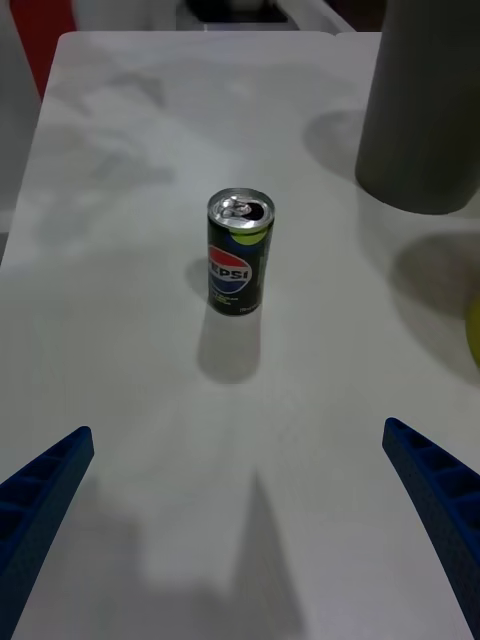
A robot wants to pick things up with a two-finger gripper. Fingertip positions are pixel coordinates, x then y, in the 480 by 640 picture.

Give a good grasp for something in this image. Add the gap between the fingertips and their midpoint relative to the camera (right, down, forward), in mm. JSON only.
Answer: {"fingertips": [[193, 234], [283, 243]], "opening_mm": 73, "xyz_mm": [2, -68, 321]}

